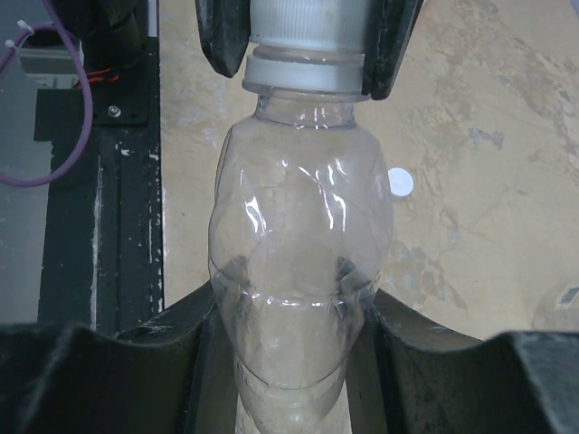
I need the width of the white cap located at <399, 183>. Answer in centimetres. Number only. 3.0
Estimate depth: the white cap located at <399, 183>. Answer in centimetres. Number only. 43.9
